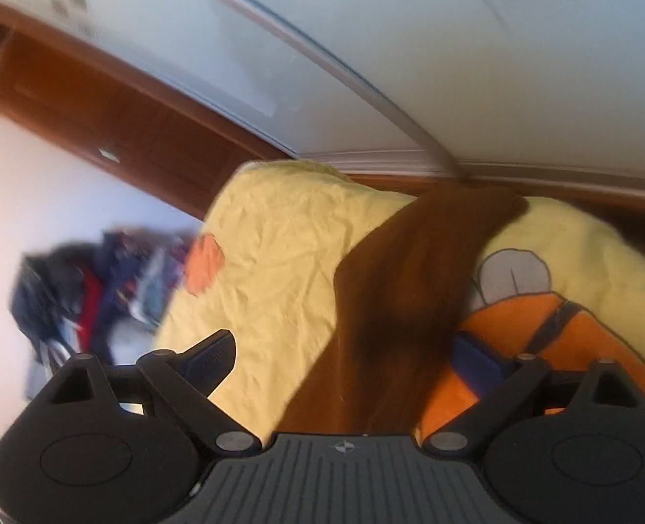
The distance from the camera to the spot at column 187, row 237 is 2.16m.
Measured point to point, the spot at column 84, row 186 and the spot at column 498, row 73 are 2.27m apart.
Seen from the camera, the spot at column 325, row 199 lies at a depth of 0.26m.
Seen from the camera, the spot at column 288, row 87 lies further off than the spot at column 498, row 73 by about 0.35m.
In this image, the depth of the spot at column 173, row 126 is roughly 2.04m.
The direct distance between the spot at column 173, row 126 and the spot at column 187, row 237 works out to 0.71m.
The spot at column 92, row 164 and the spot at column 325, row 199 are 2.20m apart.
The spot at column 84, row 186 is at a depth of 1.85m.
